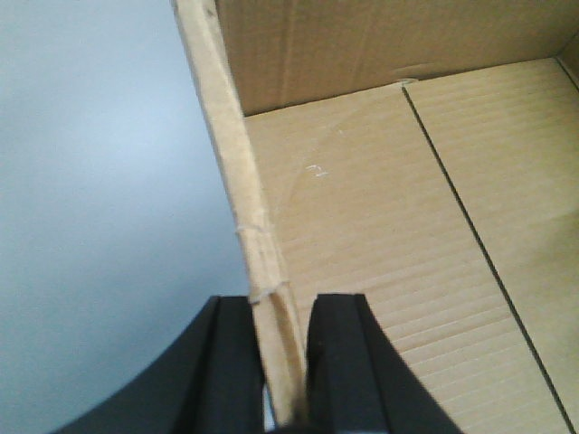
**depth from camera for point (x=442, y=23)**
29.8 cm.

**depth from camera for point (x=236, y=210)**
9.4 cm.

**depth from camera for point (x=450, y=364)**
27.1 cm.

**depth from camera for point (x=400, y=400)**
7.6 cm.

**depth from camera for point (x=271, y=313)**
9.0 cm.

